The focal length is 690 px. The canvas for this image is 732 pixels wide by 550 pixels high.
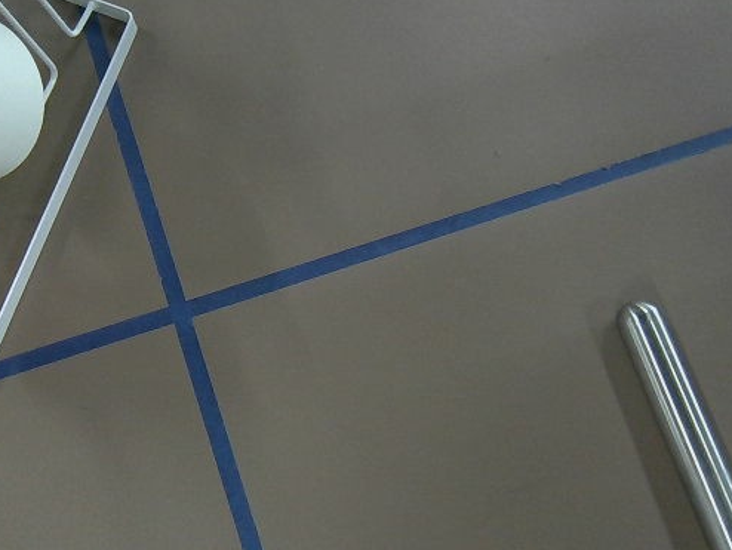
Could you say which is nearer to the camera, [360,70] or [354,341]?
[354,341]

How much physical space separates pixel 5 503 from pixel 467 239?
28.9 centimetres

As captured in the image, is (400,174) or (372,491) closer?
(372,491)

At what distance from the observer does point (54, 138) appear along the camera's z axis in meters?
0.387

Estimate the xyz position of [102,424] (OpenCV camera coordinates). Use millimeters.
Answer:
(-141, 80, 362)

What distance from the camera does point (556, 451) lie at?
389 millimetres

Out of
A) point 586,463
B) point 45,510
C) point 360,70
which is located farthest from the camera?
point 360,70

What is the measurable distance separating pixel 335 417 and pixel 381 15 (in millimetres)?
244

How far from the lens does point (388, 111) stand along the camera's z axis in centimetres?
41.4

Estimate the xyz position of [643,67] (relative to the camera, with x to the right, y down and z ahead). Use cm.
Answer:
(17.3, -13.0, 43.9)

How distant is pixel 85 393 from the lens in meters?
0.364

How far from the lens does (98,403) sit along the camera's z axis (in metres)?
0.364

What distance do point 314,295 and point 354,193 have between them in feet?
0.213

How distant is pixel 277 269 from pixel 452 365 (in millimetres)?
113

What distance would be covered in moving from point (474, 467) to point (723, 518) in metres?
0.136

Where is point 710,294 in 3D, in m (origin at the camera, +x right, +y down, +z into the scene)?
(0.204, 0.011, 0.416)

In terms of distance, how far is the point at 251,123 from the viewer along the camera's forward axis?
403mm

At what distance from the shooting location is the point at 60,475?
1.165ft

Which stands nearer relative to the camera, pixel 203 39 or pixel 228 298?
pixel 228 298

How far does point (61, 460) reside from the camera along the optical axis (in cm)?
35.7

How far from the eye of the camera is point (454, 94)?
421mm

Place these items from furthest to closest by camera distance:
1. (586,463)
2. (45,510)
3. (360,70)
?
(360,70)
(586,463)
(45,510)

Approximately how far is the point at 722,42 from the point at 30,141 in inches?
16.29
